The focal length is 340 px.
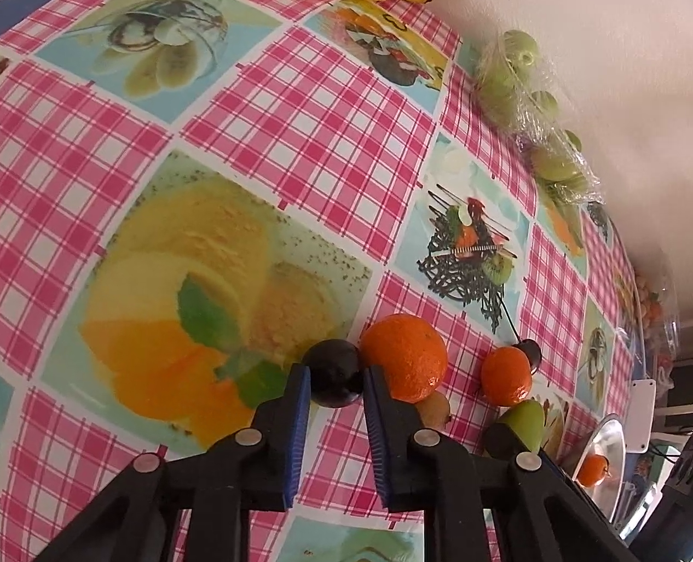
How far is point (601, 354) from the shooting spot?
302 millimetres

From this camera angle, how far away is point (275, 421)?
0.273 ft

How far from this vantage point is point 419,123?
0.677 ft

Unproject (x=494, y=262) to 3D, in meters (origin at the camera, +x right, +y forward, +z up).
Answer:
(0.103, 0.217, 0.013)

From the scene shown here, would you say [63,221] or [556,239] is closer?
[63,221]

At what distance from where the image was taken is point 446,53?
262 millimetres

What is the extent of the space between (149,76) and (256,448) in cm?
17.1

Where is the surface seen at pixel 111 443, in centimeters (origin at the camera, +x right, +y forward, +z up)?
(-8.8, 9.3, -6.2)

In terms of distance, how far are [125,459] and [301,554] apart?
90 millimetres

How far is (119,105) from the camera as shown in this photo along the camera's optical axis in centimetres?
11.5

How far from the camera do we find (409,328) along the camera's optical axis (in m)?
0.133

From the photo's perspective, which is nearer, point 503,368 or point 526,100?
point 503,368

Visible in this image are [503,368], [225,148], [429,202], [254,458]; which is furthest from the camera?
[429,202]

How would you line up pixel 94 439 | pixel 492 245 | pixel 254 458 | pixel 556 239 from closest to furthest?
pixel 254 458, pixel 94 439, pixel 492 245, pixel 556 239

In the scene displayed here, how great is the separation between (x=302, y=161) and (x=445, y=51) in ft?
0.758

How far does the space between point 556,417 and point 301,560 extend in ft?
0.768

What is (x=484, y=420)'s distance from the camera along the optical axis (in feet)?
0.612

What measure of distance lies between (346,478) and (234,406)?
63 mm

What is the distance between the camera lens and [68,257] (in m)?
0.098

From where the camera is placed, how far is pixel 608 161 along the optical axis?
1.119 ft

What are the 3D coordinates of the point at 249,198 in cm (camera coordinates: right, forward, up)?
(-4.2, 14.0, 3.6)

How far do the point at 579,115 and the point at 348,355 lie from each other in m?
0.406

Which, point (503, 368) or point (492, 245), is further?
point (492, 245)
